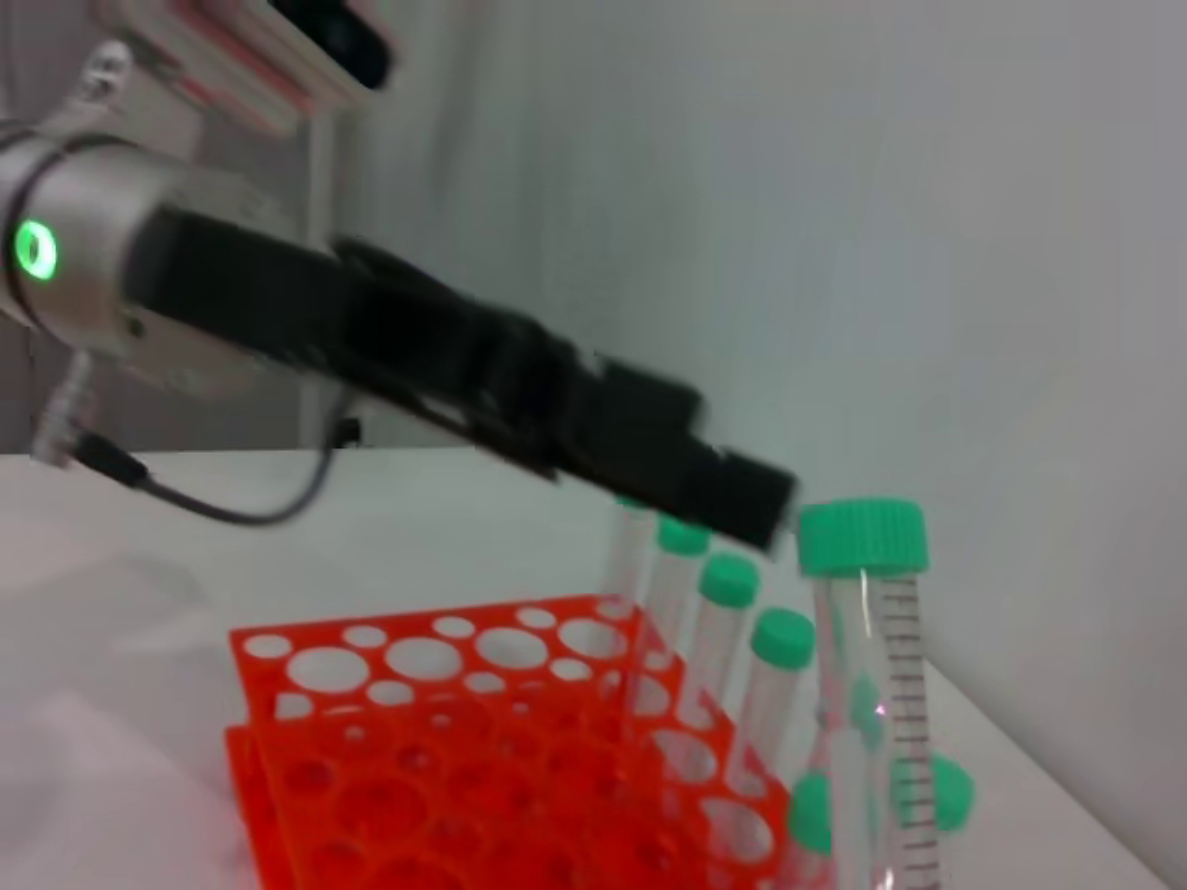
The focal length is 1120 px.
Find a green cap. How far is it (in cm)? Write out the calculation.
Location: (785, 635)
Opposite edges: (782, 609), (782, 668)
Apparent size = 668 - 609 = 59 px
True size: about 1.9 cm
Distance from the camera = focal length * true size / apparent size = 1120 * 1.9 / 59 = 36.1 cm
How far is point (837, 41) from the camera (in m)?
0.639
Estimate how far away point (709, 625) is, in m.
0.393
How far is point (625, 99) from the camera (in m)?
0.849
